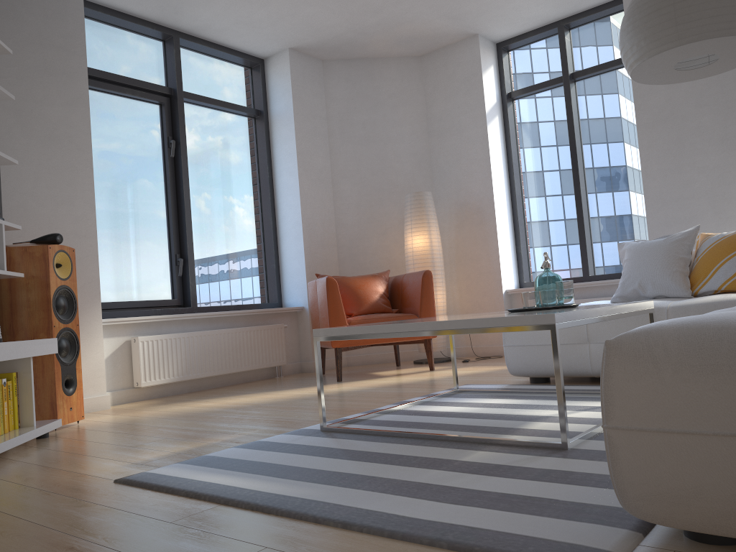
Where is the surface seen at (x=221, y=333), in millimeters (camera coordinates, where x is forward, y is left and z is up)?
(5051, 1165, -453)

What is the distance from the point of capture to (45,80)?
414cm

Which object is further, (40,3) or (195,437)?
(40,3)

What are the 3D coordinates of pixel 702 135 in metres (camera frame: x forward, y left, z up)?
(4.75, -2.49, 1.05)

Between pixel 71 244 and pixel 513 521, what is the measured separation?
143 inches

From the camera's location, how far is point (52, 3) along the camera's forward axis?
422 centimetres

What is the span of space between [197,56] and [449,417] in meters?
4.30

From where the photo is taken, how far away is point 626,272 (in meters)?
3.99

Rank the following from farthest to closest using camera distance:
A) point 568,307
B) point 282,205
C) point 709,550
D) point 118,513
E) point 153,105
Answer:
point 282,205
point 153,105
point 568,307
point 118,513
point 709,550

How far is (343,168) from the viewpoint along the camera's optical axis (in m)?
6.21

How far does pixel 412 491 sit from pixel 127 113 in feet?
14.3

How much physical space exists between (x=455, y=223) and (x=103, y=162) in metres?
3.14

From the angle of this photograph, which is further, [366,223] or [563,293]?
[366,223]

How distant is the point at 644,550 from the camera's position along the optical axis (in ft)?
4.01

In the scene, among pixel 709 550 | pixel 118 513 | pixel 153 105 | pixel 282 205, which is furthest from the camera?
pixel 282 205

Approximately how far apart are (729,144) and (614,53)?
4.82 feet

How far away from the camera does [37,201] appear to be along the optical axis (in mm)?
4023

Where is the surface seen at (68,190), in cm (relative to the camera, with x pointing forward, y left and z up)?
(418, 196, 56)

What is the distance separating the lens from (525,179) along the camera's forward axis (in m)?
6.16

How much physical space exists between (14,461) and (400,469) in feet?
5.69

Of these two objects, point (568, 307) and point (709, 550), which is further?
point (568, 307)

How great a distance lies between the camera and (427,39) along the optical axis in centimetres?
598

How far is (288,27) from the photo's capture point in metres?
5.50
